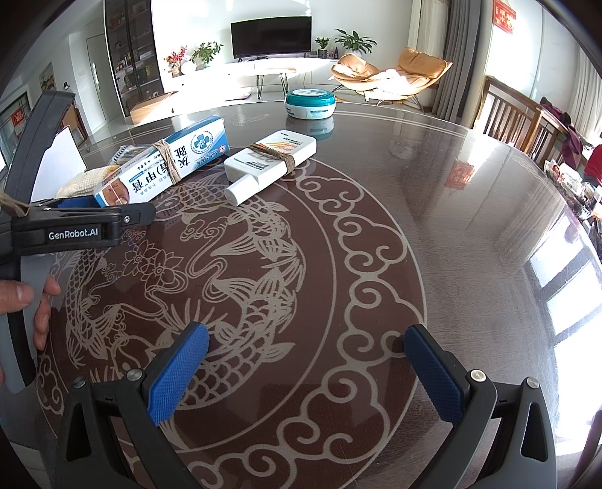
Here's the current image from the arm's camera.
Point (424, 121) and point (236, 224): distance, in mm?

375 mm.

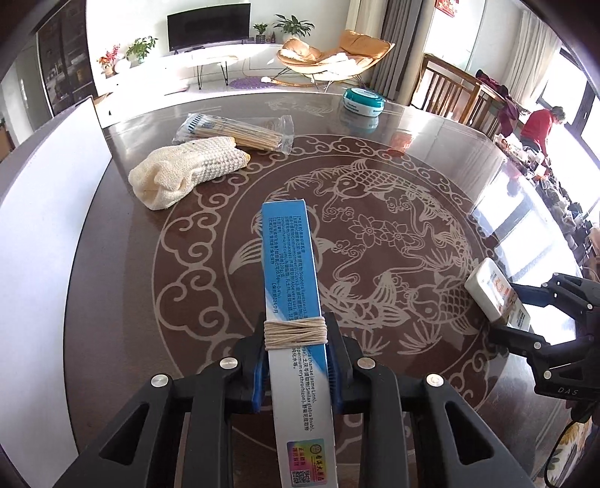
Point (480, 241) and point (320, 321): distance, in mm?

250 mm.

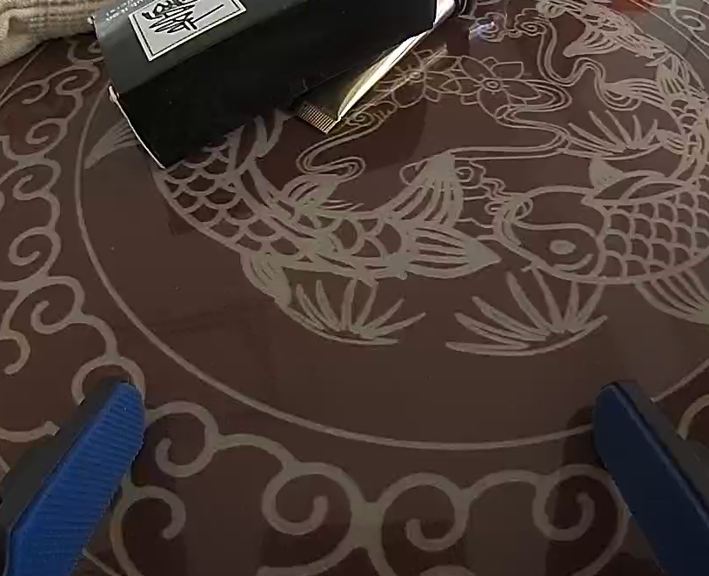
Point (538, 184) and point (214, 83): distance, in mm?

97 mm.

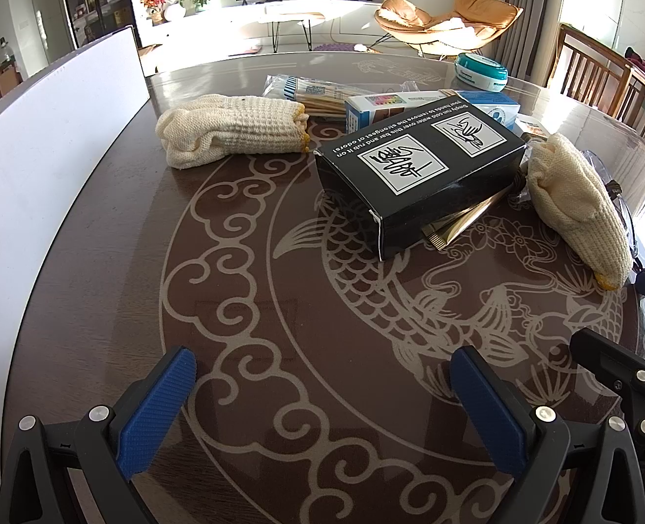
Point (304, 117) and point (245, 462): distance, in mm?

200 mm.

